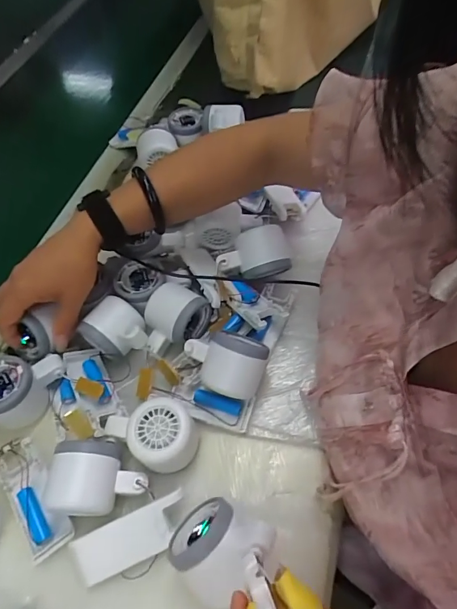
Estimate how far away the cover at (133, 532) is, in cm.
34.4
